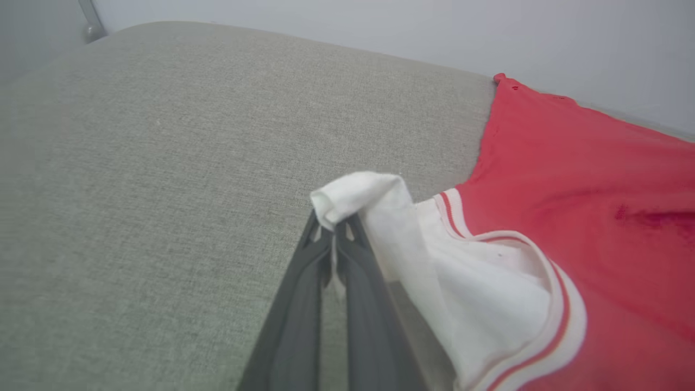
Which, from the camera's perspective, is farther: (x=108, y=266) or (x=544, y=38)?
(x=544, y=38)

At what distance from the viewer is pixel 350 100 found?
0.252m

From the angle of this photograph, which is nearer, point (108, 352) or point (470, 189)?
point (108, 352)

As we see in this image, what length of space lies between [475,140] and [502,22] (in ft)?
1.289

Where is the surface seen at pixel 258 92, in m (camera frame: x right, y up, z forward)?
(-0.080, 0.088, 0.244)

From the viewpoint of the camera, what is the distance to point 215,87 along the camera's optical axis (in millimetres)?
240

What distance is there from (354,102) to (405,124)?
5.3 cm

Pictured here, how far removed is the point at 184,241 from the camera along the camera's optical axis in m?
0.143

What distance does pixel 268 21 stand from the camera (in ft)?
1.731

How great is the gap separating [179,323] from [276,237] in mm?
60

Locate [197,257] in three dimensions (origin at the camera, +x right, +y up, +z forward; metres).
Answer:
(-0.079, -0.037, 0.139)

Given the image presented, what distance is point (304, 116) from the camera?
0.225 metres

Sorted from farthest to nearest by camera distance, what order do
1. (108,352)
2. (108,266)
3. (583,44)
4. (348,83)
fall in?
(583,44) > (348,83) > (108,266) > (108,352)

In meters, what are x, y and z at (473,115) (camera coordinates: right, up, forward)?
(0.130, 0.072, 0.265)

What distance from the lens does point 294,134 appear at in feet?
0.682

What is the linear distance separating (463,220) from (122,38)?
1.374ft

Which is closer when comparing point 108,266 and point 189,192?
point 108,266

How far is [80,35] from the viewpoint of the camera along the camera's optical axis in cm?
53.7

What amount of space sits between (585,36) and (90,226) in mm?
740

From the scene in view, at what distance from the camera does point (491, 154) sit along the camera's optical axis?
0.732ft

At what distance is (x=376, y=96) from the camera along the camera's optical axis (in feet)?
0.869

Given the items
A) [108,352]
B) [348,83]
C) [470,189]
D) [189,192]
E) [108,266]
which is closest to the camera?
[108,352]

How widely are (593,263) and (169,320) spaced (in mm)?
243
